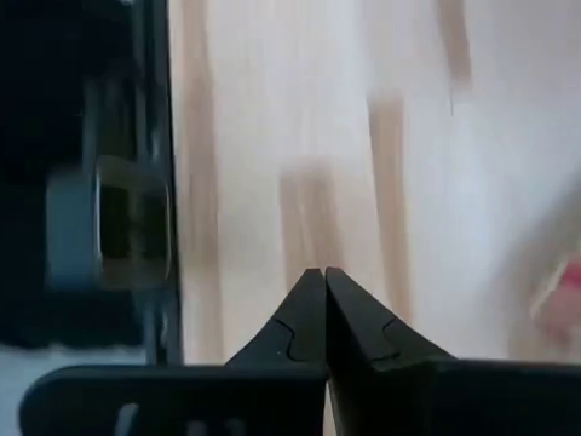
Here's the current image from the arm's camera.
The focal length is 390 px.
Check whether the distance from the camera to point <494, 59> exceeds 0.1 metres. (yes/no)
yes
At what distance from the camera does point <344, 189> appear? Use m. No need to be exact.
approx. 0.17 metres
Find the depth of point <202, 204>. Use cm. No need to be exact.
approx. 19 centimetres
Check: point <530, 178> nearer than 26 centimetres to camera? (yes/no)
yes
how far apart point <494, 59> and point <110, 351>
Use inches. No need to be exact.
approx. 9 inches
